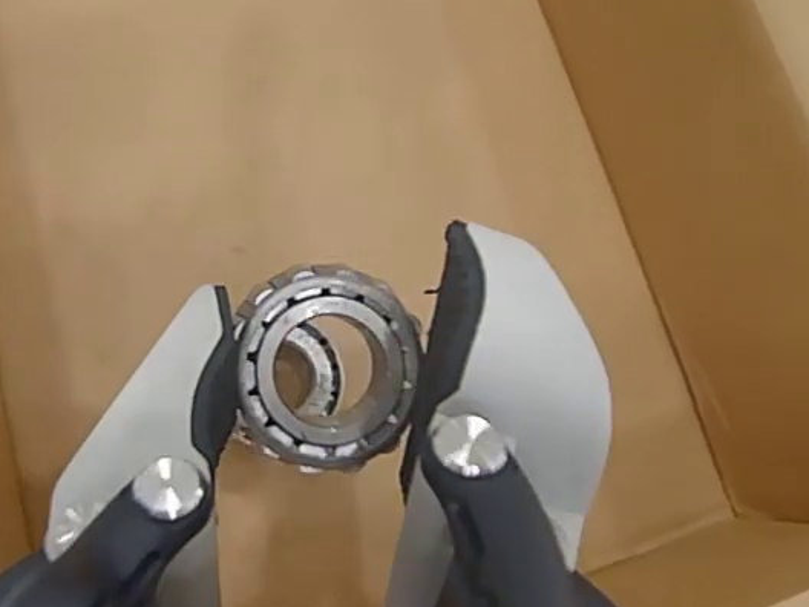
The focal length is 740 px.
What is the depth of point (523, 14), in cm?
24.4
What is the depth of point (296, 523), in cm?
20.1
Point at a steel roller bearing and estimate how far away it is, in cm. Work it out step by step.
Pixel: (328, 434)
Edge pixels: (328, 265), (328, 469)
Size in the image = 469 − 265 = 204 px
Physical size ≈ 3.3 cm
Depth = focal length × physical size ÷ size in the image = 740 × 3.3 ÷ 204 = 12.0 cm
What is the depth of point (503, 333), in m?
0.10
